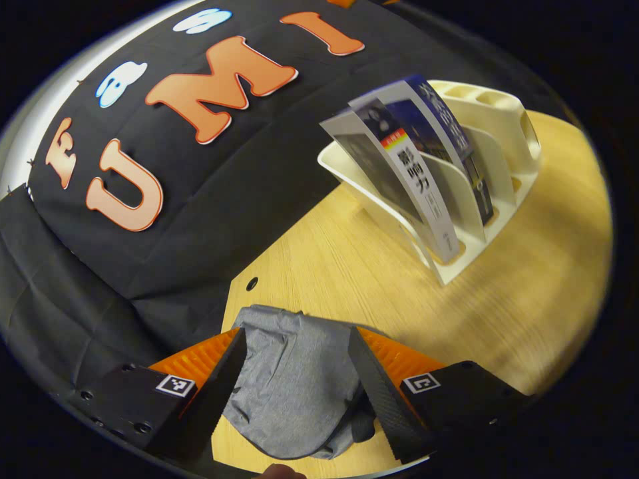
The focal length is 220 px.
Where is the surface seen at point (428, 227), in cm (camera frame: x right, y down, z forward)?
(13.3, -1.6, 23.6)

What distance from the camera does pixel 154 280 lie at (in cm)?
68.4

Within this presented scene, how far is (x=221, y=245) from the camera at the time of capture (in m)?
0.713

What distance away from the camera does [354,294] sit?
1.162ft

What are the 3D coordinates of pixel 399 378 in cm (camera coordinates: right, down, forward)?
(4.1, 7.5, 7.7)

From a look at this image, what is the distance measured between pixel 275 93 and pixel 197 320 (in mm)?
1115

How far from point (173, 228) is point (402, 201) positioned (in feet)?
2.315

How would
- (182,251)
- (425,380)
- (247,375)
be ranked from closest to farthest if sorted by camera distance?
(425,380)
(247,375)
(182,251)

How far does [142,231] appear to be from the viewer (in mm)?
572

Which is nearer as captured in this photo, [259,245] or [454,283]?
[454,283]

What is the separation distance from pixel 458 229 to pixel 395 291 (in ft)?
0.480

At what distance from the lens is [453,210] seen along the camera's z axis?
0.261m

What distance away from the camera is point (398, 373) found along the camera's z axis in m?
0.082

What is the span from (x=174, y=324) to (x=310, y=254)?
82.1 centimetres

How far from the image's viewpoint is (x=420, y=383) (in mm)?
65

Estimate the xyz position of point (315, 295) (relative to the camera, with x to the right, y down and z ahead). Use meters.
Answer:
(-0.007, 0.128, 0.415)

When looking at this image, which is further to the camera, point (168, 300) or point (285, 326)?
point (168, 300)

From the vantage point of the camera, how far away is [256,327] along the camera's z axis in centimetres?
40.0

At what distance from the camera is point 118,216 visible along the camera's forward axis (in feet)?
1.653

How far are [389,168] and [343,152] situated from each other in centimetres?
18.8

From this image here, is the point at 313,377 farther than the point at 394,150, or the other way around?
the point at 313,377

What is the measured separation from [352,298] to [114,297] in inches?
41.28

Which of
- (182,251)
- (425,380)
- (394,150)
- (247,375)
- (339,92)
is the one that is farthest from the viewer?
(182,251)
